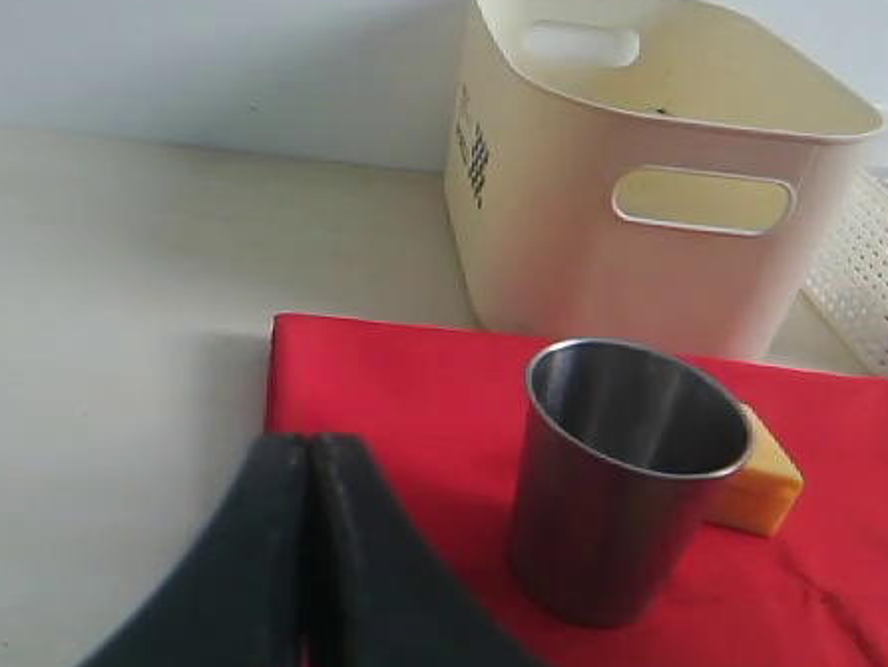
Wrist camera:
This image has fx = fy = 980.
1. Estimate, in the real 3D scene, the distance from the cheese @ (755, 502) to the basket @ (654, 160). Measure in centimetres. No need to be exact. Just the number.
15
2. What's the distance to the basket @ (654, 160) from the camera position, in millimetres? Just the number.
440
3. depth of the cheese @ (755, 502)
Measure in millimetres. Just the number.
390
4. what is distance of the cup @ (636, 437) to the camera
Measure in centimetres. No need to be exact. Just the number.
36
